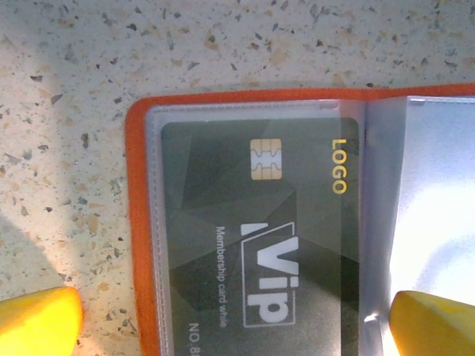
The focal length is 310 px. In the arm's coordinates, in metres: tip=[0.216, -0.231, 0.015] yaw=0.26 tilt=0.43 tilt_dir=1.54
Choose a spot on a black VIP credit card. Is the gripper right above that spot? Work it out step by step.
Black VIP credit card: pixel (260, 192)
Spot straight below the gripper: (233, 306)
Error right in the picture ≈ 0.008 m
Error up in the picture ≈ 0.034 m
Picture right, in the arm's axes = (cos(yaw), sin(yaw)) = (cos(0.26), sin(0.26)) = (0.966, 0.257)
Picture up, in the arm's axes = (-sin(yaw), cos(yaw)) = (-0.257, 0.966)
Move = error right * picture right + error up * picture up = 0.008 * (0.966, 0.257) + 0.034 * (-0.257, 0.966) = (-0.001, 0.035) m
Goal = tip + move = (0.216, -0.231) + (-0.001, 0.035) = (0.215, -0.196) m
Distance to move = sqrt((-0.001)^2 + 0.035^2) = 0.035 m
Lined up (within 0.02 m)? 0.035 >= 0.02, so no
